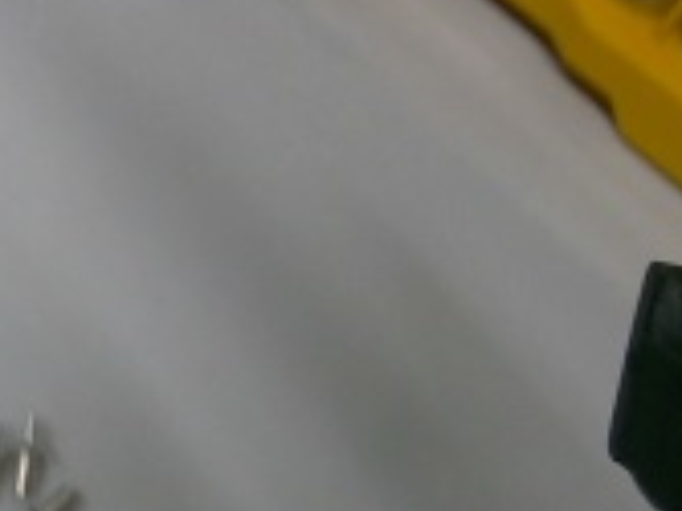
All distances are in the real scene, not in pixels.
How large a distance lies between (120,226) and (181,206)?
17 millimetres

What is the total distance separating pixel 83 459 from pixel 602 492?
0.118 m

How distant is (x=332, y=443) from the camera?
208 millimetres

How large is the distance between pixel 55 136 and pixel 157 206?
0.114ft

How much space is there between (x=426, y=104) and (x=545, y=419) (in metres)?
0.093

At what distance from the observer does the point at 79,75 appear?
0.789 ft

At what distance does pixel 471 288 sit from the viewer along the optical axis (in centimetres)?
23.5

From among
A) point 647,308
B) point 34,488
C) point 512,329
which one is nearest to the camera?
point 647,308

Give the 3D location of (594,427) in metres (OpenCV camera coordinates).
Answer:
(0.058, 0.041, 0.225)

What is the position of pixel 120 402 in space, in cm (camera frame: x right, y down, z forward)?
(-5.1, 3.4, 20.0)

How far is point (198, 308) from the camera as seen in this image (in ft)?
0.707

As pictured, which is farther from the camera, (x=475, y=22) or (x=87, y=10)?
(x=475, y=22)

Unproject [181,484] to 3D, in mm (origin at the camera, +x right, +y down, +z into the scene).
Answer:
(-36, 51, 195)

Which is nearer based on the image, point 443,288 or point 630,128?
point 443,288

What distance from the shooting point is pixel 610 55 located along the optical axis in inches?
9.94

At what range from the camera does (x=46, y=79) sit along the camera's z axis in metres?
0.238

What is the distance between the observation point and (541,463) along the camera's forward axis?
217 millimetres

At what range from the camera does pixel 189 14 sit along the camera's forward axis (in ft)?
0.850

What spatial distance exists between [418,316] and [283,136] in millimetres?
61

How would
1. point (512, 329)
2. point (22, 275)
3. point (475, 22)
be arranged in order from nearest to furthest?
point (22, 275)
point (512, 329)
point (475, 22)

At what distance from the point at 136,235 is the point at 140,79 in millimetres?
50

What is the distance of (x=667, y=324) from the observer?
0.094m

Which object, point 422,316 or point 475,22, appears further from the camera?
point 475,22
